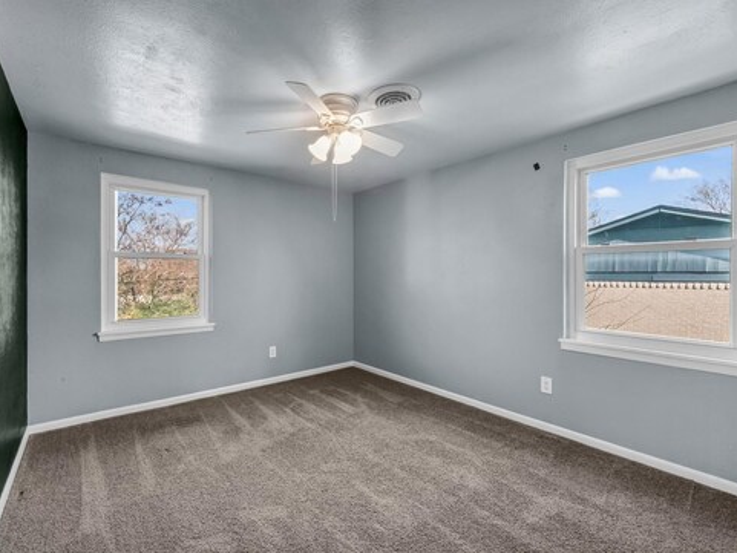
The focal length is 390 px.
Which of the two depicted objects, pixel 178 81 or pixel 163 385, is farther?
pixel 163 385

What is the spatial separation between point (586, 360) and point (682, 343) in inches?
22.2

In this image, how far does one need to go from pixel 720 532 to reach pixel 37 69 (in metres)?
4.25

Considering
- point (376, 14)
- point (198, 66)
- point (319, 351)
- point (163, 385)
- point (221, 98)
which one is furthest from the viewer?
point (319, 351)

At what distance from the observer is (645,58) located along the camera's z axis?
2.10 m

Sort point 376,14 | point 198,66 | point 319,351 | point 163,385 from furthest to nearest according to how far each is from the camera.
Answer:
point 319,351
point 163,385
point 198,66
point 376,14

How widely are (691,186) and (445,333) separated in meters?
2.17

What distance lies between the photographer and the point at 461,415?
3.43 m

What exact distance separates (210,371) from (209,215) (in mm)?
1557

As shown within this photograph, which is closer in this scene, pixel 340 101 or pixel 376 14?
pixel 376 14

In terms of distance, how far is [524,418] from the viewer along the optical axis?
10.8 ft

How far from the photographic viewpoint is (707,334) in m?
2.57

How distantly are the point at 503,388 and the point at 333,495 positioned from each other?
187 centimetres

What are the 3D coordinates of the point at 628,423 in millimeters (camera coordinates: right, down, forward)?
(1738, 994, 2772)

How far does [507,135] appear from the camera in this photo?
10.2 ft

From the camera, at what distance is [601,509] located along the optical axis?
219 centimetres

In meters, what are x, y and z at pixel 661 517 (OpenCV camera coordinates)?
(1.51, 1.25, 2.15)

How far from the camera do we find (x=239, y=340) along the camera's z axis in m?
3.96

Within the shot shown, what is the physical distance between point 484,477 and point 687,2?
2553 mm

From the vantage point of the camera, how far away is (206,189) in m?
3.69

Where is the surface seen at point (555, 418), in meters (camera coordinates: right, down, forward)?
(1.43, 1.11, 3.13)

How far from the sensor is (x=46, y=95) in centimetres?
223

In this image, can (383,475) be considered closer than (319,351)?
Yes
